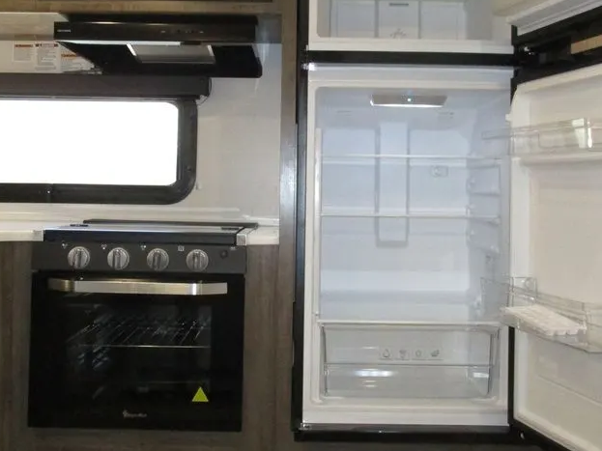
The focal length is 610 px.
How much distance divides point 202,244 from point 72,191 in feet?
2.95

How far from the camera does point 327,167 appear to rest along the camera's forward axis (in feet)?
7.67

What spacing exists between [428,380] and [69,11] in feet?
5.68

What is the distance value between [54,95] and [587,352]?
210 cm

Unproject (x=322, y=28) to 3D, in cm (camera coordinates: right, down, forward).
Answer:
(6, -60, 180)

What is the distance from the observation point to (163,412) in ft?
6.48

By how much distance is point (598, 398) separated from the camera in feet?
4.91

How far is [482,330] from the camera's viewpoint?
1.91 m

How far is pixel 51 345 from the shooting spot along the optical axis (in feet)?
6.49

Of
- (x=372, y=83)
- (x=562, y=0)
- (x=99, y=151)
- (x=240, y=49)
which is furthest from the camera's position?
(x=99, y=151)

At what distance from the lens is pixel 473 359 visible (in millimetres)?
2263

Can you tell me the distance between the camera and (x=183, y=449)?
1.98m

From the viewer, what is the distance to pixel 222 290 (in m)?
1.91

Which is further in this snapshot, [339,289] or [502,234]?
[339,289]

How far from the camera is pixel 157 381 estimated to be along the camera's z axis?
1998 millimetres

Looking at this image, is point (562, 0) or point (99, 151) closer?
point (562, 0)

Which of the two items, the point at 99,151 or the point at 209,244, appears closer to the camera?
the point at 209,244

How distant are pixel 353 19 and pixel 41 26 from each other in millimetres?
1174

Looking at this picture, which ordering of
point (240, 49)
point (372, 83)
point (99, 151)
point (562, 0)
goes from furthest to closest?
point (99, 151) > point (240, 49) > point (372, 83) > point (562, 0)

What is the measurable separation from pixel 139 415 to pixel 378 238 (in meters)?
1.04

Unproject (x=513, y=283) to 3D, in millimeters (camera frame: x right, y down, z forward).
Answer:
(604, 161, 1758)

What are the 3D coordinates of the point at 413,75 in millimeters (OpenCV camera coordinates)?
(338, -452, 1807)

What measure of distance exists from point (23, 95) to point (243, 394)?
150 centimetres
